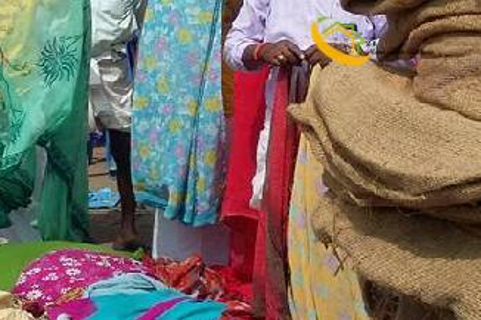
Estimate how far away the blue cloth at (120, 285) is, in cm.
396.8
